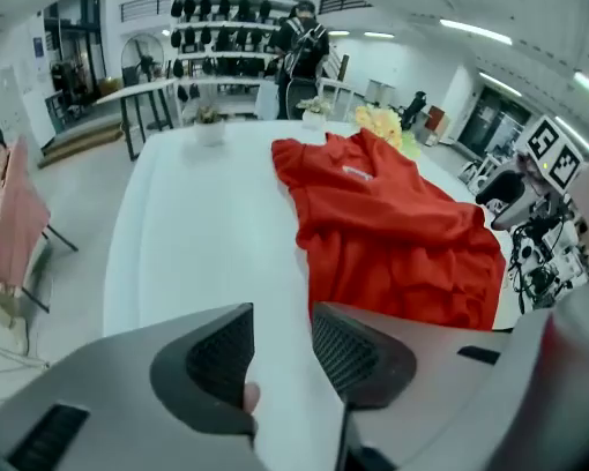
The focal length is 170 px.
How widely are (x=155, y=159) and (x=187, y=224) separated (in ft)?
0.590

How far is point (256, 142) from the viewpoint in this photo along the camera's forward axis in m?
0.323

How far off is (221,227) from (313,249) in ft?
0.351

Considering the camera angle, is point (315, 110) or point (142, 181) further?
point (315, 110)

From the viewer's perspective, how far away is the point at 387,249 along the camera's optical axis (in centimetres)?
19.7

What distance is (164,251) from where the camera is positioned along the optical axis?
0.159 m

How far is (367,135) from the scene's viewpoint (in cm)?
35.9

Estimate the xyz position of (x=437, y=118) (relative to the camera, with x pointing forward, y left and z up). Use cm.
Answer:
(312.4, -365.9, 284.9)

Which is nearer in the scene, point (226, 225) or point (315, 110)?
point (226, 225)

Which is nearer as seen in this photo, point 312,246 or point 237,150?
point 312,246

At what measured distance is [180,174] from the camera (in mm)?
229

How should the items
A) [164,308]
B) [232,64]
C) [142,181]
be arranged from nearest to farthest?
[164,308]
[142,181]
[232,64]

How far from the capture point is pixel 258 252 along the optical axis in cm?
18.2

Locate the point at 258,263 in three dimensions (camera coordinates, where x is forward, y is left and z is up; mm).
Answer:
(175, 37, -29)

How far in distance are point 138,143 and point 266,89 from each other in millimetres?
1820

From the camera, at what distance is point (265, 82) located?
1732 mm

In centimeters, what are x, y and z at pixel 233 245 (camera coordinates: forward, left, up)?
(18.1, 6.5, -1.1)

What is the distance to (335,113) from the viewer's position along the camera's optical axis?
10.828ft

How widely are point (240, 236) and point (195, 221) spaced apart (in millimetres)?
60

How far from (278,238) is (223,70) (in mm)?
2898

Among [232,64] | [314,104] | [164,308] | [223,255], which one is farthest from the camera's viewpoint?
[232,64]

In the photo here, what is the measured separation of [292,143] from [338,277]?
229mm

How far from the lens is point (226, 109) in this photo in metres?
2.178
